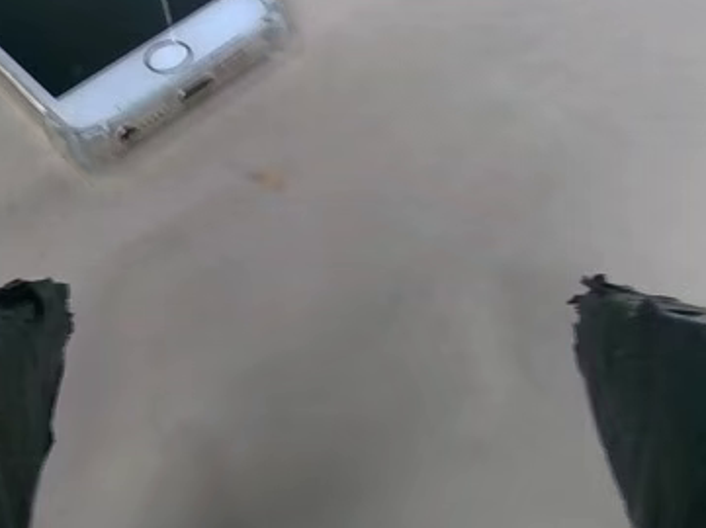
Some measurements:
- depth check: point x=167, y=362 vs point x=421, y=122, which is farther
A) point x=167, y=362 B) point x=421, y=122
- B
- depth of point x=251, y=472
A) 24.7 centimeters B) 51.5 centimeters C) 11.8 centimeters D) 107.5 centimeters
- C
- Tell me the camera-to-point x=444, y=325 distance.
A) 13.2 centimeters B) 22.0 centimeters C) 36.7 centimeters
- A
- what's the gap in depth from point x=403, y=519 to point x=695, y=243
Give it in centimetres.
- 2.6 centimeters
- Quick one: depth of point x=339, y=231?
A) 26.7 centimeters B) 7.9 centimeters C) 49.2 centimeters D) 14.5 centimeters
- D
